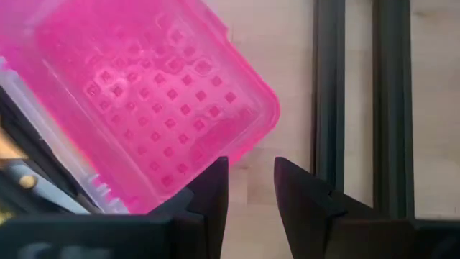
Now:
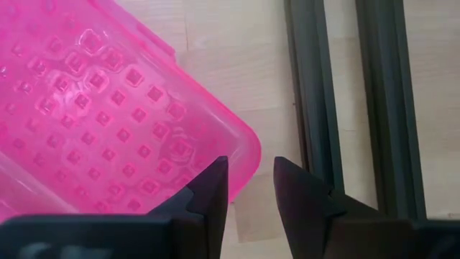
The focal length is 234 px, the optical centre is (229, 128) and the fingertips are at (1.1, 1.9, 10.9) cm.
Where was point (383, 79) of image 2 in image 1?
[387, 88]
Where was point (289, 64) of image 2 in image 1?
[311, 64]
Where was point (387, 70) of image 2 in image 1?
[392, 80]
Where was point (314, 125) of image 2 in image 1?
[325, 116]
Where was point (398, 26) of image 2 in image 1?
[405, 45]
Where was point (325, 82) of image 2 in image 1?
[338, 81]
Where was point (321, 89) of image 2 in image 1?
[334, 88]
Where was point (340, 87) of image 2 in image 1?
[351, 91]
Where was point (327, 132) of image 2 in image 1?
[335, 124]
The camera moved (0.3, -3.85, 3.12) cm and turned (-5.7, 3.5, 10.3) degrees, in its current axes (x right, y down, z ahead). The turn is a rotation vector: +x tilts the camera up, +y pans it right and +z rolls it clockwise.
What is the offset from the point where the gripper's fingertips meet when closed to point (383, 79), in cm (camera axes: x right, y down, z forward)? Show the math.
Same point in image 1: (387, 88)
Lens distortion: small
With the camera's turn undone = (387, 88) rotated by (5.7, -3.5, -10.3) degrees = (360, 39)
Disparity in y = 39 - 79 = -40 px
Pixels from centre = 39 - 128 = -89 px
Depth = (focal length × move down - pixels from centre × move ahead) / disparity = (234 × (-3.85) - (-89) × 3.12) / (-40) = (-900.9 - (-277.68)) / (-40) = -623.22 / (-40) = 15.6 cm
Right of the camera = (x - centre x) × depth / focal length = (383 - 229) × 15.6 / 234 = 10.3 cm
Down from the camera = (y - centre y) × depth / focal length = (79 - 128) × 15.6 / 234 = -3.3 cm
From the fingertips = (right, down, depth) - fingertips = (10.3, -3.3, 15.6) - (1.1, 1.9, 10.9) = (9.2, -5.2, 4.7) cm
Would closing now pinch that exact spot? no
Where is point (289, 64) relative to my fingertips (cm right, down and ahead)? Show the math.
Same point in image 1: (311, 64)
Lens distortion: small
With the camera's turn undone = (311, 64) rotated by (5.7, -3.5, -10.3) degrees = (283, 27)
Disparity in y = 27 - 64 = -37 px
Pixels from centre = 27 - 128 = -101 px
Depth = (focal length × move down - pixels from centre × move ahead) / disparity = (234 × (-3.85) - (-101) × 3.12) / (-37) = (-900.9 - (-315.12)) / (-37) = -585.78 / (-37) = 15.8 cm
Right of the camera = (x - centre x) × depth / focal length = (289 - 229) × 15.8 / 234 = 4.1 cm
Down from the camera = (y - centre y) × depth / focal length = (64 - 128) × 15.8 / 234 = -4.3 cm
From the fingertips = (right, down, depth) - fingertips = (4.1, -4.3, 15.8) - (1.1, 1.9, 10.9) = (3.0, -6.2, 4.9) cm
Would closing now pinch that exact spot? no
